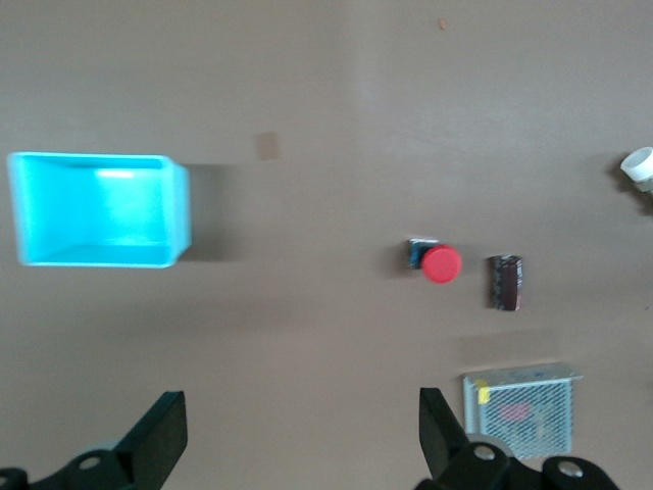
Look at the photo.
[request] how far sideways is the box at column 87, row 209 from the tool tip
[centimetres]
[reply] Left 26.4 centimetres.
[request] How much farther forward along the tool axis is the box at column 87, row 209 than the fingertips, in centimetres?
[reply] 28.7 centimetres.
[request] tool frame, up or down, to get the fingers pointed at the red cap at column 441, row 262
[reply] Up.
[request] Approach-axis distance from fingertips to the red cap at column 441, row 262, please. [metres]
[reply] 0.228 metres.
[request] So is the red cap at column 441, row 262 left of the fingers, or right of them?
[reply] Right.
